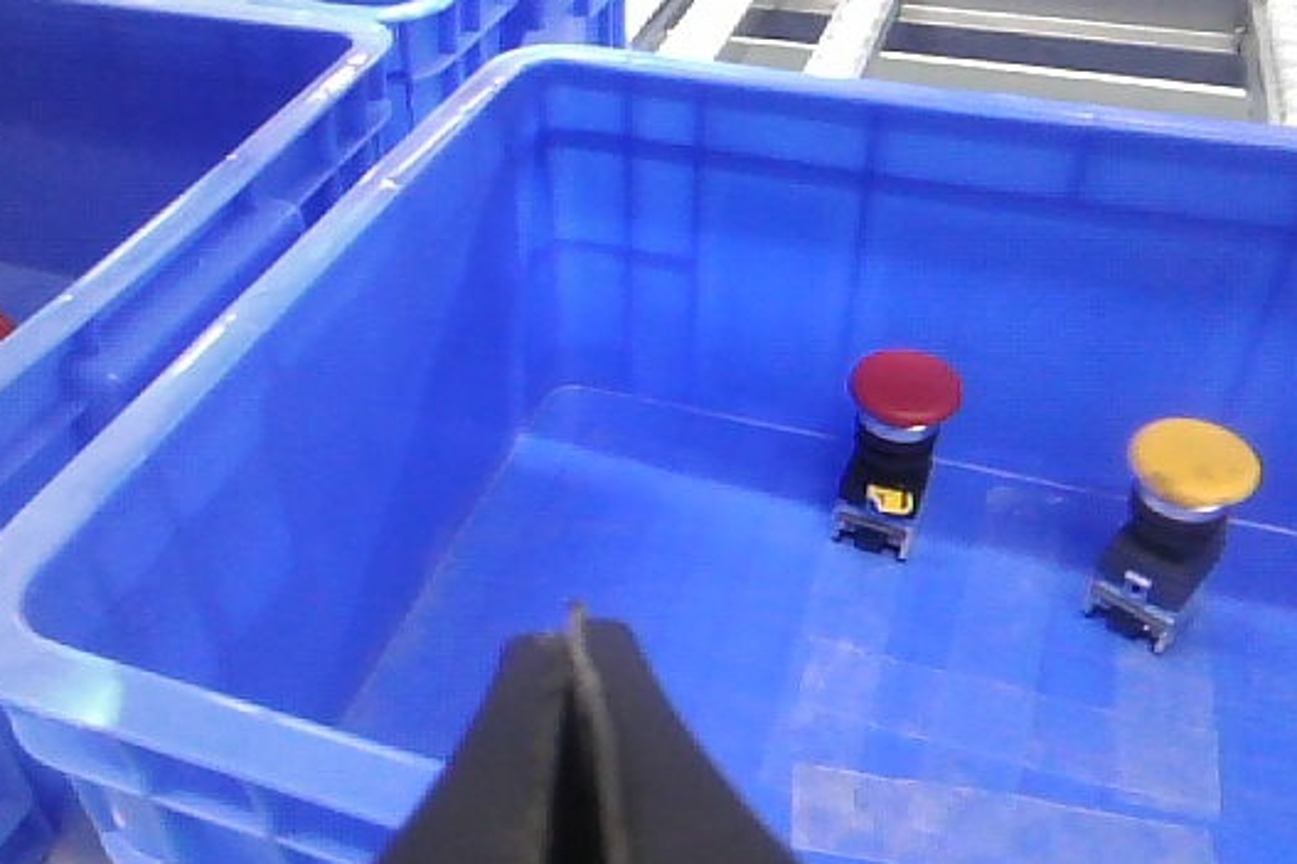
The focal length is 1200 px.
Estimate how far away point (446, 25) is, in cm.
50.5
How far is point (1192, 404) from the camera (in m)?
0.429
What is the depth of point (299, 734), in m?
0.214
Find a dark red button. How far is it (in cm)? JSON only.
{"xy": [906, 390], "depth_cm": 41.2}
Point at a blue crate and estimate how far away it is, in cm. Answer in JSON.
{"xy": [92, 163], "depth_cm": 56.3}
